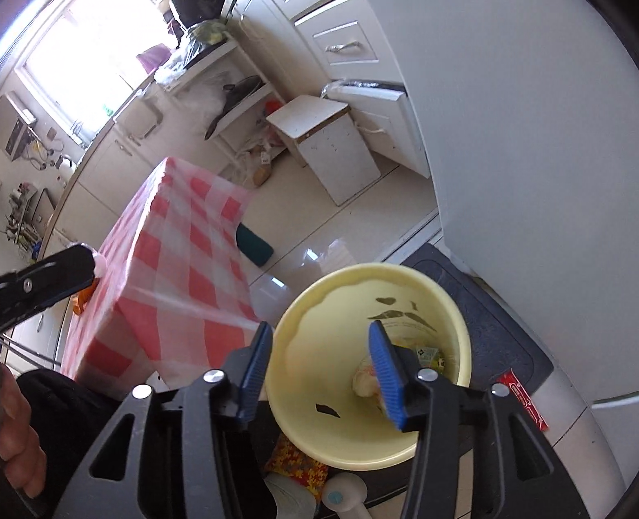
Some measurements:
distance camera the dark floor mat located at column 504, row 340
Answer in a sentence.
The image puts the dark floor mat located at column 504, row 340 at a depth of 13.5 inches.
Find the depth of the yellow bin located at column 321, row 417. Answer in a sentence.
Looking through the camera, the yellow bin located at column 321, row 417 is about 10.3 inches away.
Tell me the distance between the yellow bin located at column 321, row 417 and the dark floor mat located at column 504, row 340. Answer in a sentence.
In the real scene, the yellow bin located at column 321, row 417 and the dark floor mat located at column 504, row 340 are separated by 13.5 inches, point to point.
